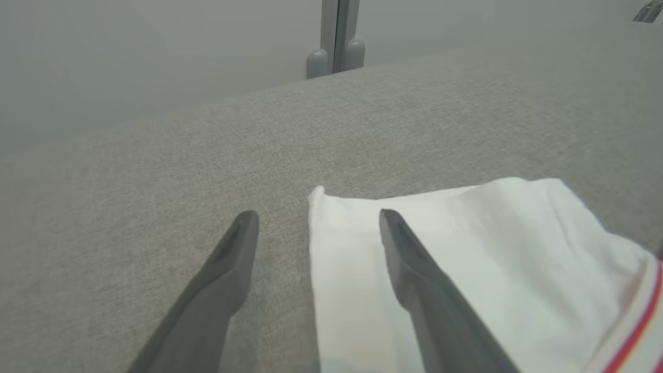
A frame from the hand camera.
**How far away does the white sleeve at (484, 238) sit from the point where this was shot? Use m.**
0.127

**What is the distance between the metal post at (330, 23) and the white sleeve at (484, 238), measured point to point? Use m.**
0.453

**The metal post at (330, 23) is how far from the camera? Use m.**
0.479

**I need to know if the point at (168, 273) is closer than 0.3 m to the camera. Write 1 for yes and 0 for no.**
1

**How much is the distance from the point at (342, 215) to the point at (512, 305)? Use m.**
0.073

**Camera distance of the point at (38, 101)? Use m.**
0.353

